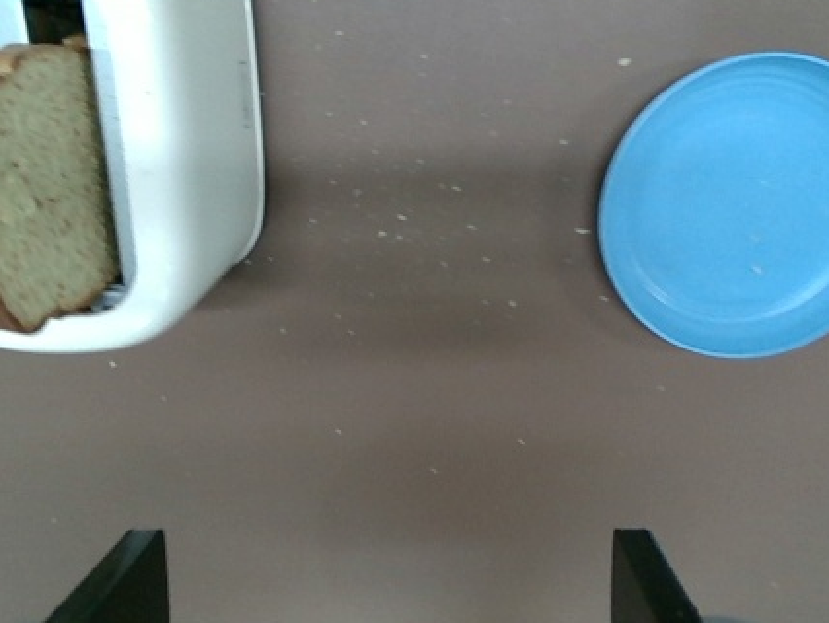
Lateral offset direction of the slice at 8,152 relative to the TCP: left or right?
left
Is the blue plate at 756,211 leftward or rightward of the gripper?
right
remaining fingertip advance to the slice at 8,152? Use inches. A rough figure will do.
5 inches
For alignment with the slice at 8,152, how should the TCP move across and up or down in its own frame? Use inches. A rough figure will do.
left 6 inches, up 4 inches
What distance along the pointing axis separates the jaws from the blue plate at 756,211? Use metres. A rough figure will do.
0.34 metres
